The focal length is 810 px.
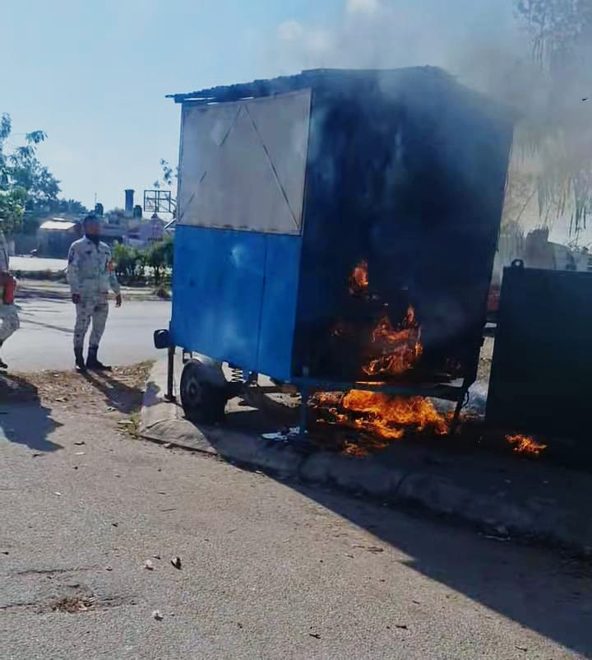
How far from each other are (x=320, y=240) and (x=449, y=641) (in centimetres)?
349

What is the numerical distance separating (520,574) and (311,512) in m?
1.46

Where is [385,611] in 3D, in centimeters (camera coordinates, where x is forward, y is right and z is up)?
(387, 43, -134)

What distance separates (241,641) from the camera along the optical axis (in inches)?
136

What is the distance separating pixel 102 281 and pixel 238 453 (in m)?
4.31

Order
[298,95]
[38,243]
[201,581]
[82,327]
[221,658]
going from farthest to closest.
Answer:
[38,243] > [82,327] > [298,95] > [201,581] > [221,658]

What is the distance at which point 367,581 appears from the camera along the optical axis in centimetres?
423

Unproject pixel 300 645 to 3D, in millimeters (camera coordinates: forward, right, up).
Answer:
(3457, 19, -1343)

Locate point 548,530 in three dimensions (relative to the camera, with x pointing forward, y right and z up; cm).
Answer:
(507, 157, -125)

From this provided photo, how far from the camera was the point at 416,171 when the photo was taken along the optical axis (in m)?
6.84

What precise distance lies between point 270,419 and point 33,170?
22.2m

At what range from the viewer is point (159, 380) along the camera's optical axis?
31.0ft

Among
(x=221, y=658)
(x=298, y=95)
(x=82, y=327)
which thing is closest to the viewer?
(x=221, y=658)

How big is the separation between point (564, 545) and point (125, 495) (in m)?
2.82

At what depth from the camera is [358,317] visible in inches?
263

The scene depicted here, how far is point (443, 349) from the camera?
7.27 meters

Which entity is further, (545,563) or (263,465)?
(263,465)

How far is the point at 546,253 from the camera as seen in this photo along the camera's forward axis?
1199cm

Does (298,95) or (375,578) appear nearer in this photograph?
(375,578)

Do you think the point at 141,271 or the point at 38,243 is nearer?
the point at 141,271

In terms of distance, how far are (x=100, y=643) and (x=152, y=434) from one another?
12.9 ft

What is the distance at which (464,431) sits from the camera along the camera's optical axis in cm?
732

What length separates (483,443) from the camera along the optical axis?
6992 mm
